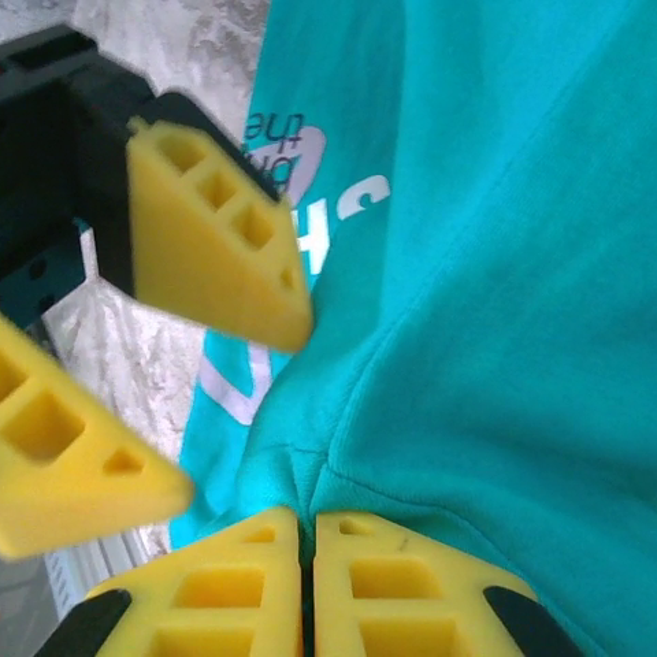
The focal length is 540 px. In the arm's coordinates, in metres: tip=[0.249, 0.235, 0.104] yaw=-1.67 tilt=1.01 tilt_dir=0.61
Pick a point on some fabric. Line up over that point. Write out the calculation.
Fabric: pixel (511, 386)
Where the gripper would land: (525, 502)
Error right in the picture: about 0.024 m (measured in the arm's xy plane; from this camera angle, the point appears left of the landing spot)
Error up in the picture: about 0.025 m
Picture right, in the arm's axes = (cos(yaw), sin(yaw)) = (cos(-1.67), sin(-1.67)) = (-0.099, -0.995)
Picture up, in the arm's axes = (-sin(yaw), cos(yaw)) = (0.995, -0.099)
Move = error right * picture right + error up * picture up = 0.024 * (-0.099, -0.995) + 0.025 * (0.995, -0.099) = (0.022, -0.026) m
Goal = tip + move = (0.249, 0.235) + (0.022, -0.026) = (0.271, 0.209) m
Length of the move = sqrt(0.022^2 + (-0.026)^2) = 0.034 m
Lined up to begin with (within 0.02 m)? 0.034 >= 0.02, so no
